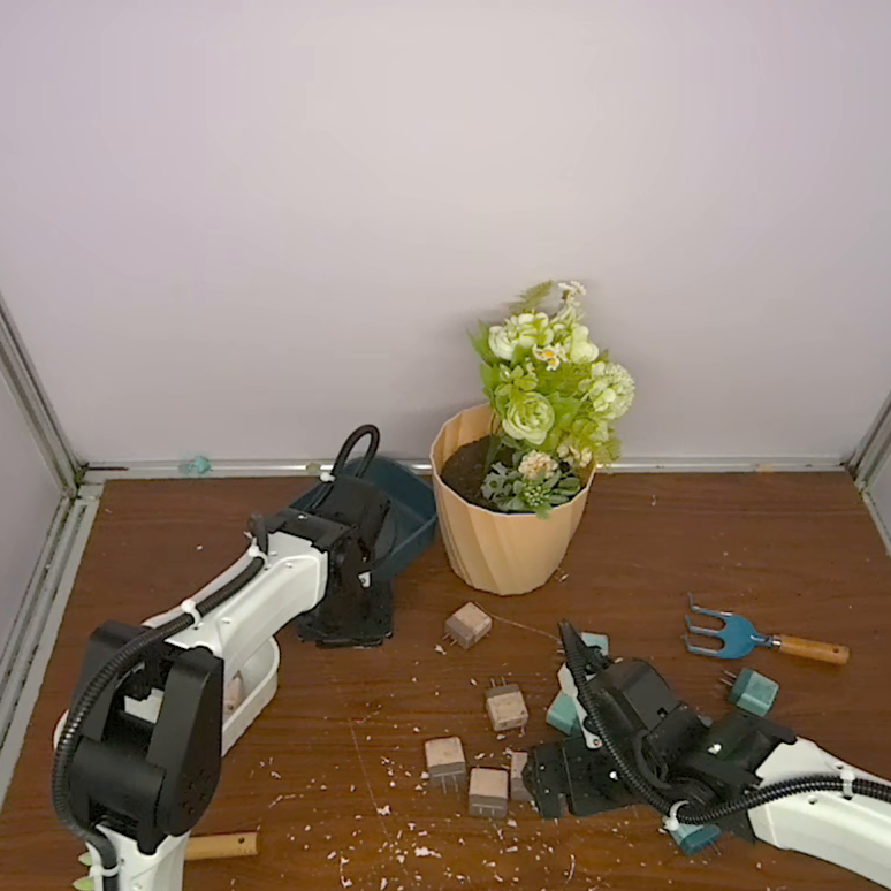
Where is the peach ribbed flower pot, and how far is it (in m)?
(500, 550), 0.991 m
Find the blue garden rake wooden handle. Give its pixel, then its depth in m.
(740, 637), 1.047 m
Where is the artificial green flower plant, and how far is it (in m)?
(558, 401), 0.919 m
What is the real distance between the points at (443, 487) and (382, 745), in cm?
30.5
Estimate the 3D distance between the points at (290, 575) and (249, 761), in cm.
36.6
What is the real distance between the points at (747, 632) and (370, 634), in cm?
49.1
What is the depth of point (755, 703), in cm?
96.4
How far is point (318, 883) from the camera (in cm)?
86.0
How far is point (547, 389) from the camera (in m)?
0.918
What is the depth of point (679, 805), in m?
0.597
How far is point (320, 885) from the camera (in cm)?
85.8
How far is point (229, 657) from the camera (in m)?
0.578
